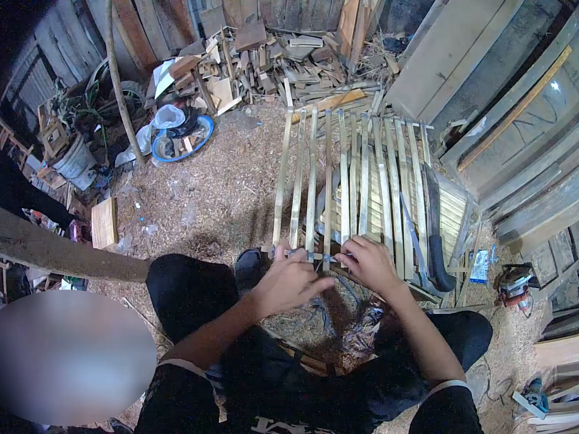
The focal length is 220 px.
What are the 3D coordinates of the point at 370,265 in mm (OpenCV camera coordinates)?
(144, 88, 374)

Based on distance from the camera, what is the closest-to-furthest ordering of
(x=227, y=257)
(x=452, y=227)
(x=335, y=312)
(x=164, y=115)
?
(x=452, y=227) → (x=335, y=312) → (x=227, y=257) → (x=164, y=115)

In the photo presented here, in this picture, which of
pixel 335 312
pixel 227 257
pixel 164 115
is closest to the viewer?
pixel 335 312

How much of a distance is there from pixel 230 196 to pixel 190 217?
0.210 meters

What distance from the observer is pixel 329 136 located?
620 mm

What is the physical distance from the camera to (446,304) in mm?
709

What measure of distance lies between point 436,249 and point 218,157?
1.039 meters

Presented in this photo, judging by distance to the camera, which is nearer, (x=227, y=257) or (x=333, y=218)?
(x=333, y=218)

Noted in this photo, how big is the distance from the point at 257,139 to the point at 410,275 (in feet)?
3.155

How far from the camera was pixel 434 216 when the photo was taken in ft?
1.539

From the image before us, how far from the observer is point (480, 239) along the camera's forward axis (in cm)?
77.1

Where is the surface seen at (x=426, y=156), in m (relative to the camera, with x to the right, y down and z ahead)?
(0.398, -0.184, 0.550)

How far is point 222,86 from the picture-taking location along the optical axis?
113.4 centimetres

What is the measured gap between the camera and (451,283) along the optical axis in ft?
1.318

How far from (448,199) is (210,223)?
0.895 meters

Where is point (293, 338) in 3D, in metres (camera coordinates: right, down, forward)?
(0.004, 0.444, 0.732)

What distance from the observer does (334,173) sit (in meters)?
0.560

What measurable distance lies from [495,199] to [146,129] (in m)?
2.061

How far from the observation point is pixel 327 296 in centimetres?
76.7

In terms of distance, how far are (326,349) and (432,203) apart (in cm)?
61.5

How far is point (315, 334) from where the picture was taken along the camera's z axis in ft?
2.390
